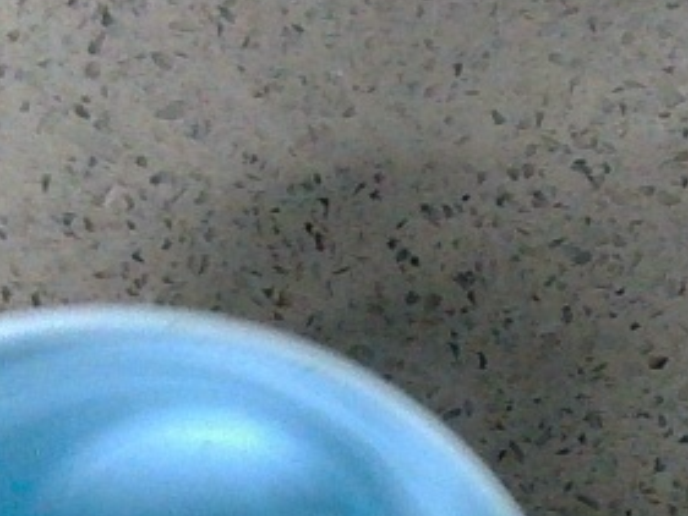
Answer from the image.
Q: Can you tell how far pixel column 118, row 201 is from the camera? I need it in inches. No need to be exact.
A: approx. 6 inches
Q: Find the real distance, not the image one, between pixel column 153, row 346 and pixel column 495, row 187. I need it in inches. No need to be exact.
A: approx. 3 inches
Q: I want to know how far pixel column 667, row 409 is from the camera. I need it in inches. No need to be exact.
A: approx. 6 inches
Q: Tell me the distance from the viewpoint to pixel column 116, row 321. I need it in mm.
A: approx. 75 millimetres
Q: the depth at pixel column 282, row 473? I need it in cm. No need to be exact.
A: approx. 14 centimetres
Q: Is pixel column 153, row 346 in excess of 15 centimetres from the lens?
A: no
